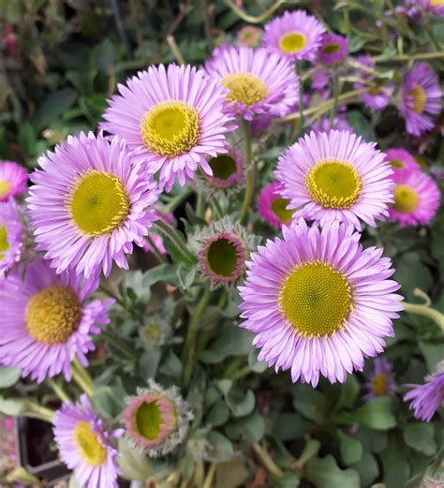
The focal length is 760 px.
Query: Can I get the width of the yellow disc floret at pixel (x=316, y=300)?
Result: 17 mm.
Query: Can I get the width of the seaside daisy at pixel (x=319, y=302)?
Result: 38 mm.
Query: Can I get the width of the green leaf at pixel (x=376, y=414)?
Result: 13 mm.
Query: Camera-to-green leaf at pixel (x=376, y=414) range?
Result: 237 mm.
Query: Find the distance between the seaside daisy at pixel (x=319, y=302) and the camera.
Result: 184 mm.
